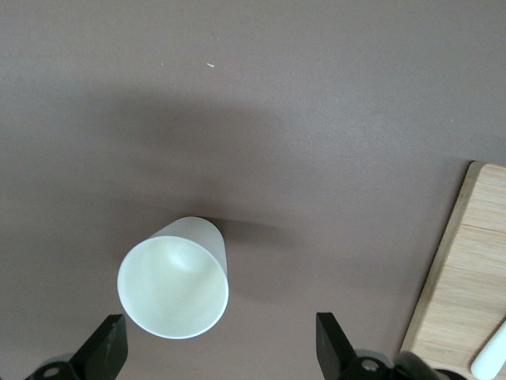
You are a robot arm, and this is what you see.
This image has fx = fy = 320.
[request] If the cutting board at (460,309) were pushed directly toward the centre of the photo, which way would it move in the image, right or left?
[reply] Left.
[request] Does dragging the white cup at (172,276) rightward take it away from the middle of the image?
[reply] No.
